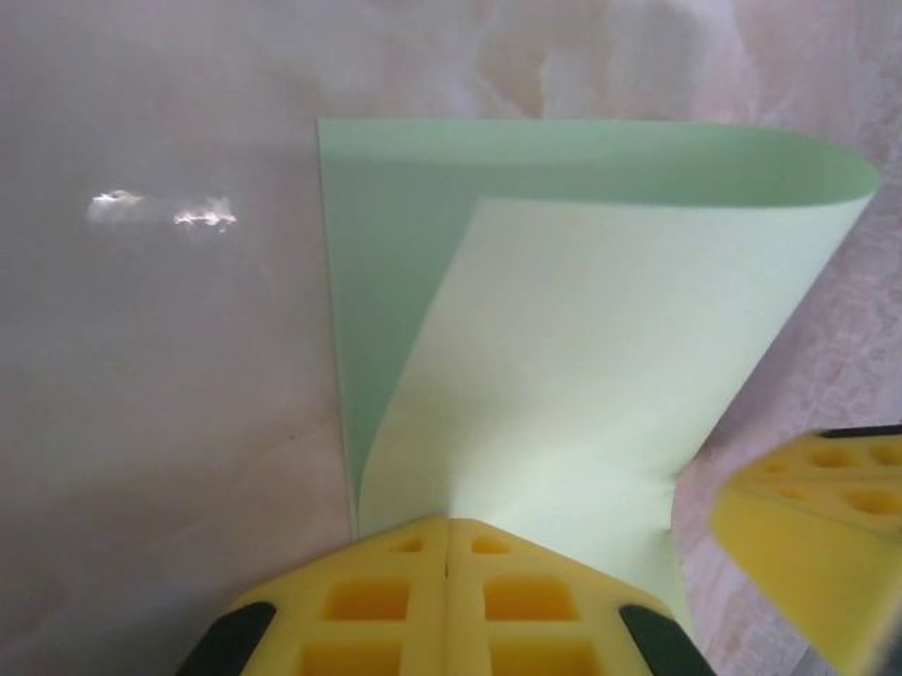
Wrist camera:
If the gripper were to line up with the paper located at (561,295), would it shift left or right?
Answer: right
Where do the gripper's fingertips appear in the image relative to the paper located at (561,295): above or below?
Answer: Below
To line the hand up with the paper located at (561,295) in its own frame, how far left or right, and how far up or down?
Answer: Right: 0.7 in, then up: 1.7 in
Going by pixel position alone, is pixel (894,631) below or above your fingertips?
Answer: Below
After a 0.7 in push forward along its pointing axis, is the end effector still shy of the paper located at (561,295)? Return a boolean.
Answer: False
